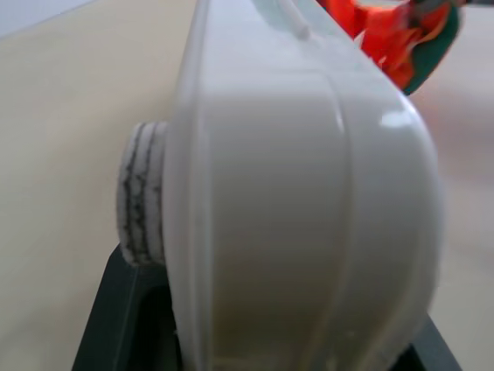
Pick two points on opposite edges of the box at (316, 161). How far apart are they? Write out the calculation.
Physical span: about 4.7 cm
Endpoints: (163, 161), (436, 161)
Span in the image = 436 - 163 = 273 px
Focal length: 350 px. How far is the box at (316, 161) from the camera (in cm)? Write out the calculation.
Distance from the camera = focal length * physical span / span in the image = 350 * 4.7 / 273 = 6.0 cm
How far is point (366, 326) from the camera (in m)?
0.06
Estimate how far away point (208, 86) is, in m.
0.06
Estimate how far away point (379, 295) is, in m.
0.06
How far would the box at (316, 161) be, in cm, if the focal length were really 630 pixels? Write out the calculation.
Distance from the camera = focal length * physical span / span in the image = 630 * 4.7 / 273 = 10.8 cm
